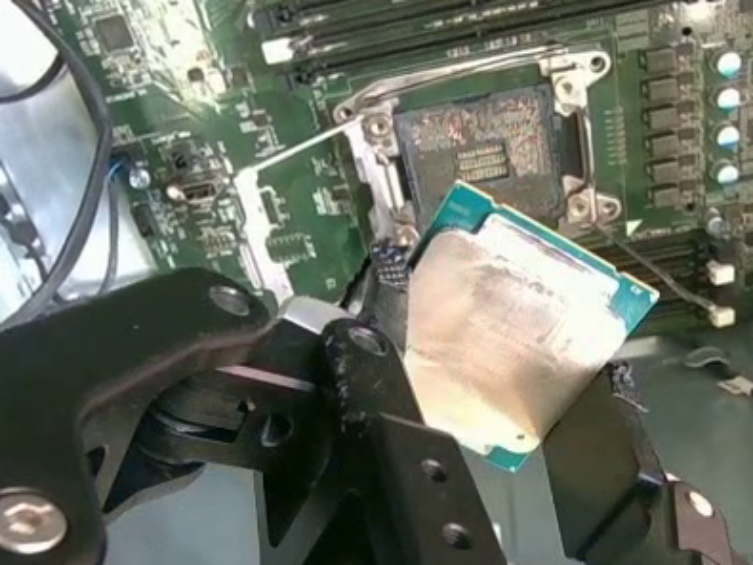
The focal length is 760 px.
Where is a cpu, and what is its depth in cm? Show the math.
Pixel: (508, 331)
Opposite edges: (408, 278), (586, 383)
Size in pixels = sqrt((586 - 408)**2 + (383 - 278)**2) = 207 px
Physical size ~ 4.0 cm
Distance from the camera = focal length * physical size / size in pixels = 760 * 4.0 / 207 = 14.7 cm
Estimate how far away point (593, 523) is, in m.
0.13
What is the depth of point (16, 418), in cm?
7.0
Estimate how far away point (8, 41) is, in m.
0.28
